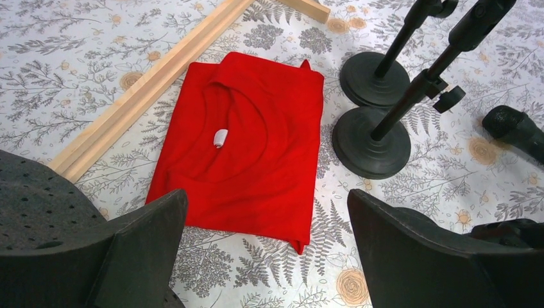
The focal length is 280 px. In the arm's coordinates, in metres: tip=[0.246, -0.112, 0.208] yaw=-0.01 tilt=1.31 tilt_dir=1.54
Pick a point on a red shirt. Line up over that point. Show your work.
Red shirt: pixel (254, 96)
Spot straight below the gripper: (256, 242)
Gap right in the image ≈ -0.009 m
Gap up in the image ≈ 0.187 m
Image right, in the arm's axes = (cos(yaw), sin(yaw)) = (cos(-0.01), sin(-0.01)) = (1.000, -0.010)
Image up, in the arm's axes = (-sin(yaw), cos(yaw)) = (0.010, 1.000)
Move = gap right * image right + gap up * image up = -0.009 * (1.000, -0.010) + 0.187 * (0.010, 1.000) = (-0.007, 0.187) m
New position = tip + move = (0.246, -0.112) + (-0.007, 0.187) = (0.239, 0.075) m
Length of the move = sqrt((-0.007)^2 + 0.187^2) = 0.187 m
Lined up before the move (within 0.02 m)? 0.187 >= 0.02, so no
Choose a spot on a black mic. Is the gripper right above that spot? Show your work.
Black mic: pixel (507, 123)
Spot straight below the gripper: (256, 242)
Gap right in the image ≈ 0.350 m
Gap up in the image ≈ 0.162 m
Image right, in the arm's axes = (cos(yaw), sin(yaw)) = (cos(-0.01), sin(-0.01)) = (1.000, -0.010)
Image up, in the arm's axes = (-sin(yaw), cos(yaw)) = (0.010, 1.000)
Move = gap right * image right + gap up * image up = 0.350 * (1.000, -0.010) + 0.162 * (0.010, 1.000) = (0.352, 0.159) m
New position = tip + move = (0.246, -0.112) + (0.352, 0.159) = (0.598, 0.047) m
Length of the move = sqrt(0.352^2 + 0.159^2) = 0.386 m
Lined up (within 0.02 m)? 0.386 >= 0.02, so no
